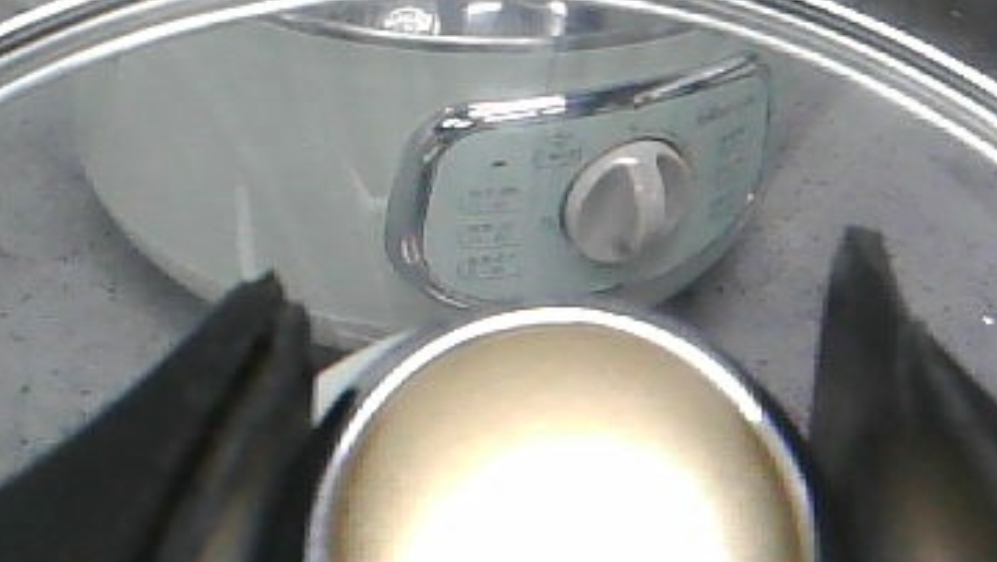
### Pretend the robot grabs the knob seen at [630, 195] and brings it to the pot seen at [469, 153]. Does the gripper carry it left or right in the frame? Return JSON.
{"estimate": "left"}

### is the knob seen at [630, 195] more than 0.61 inches across
Return JSON.
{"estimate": true}

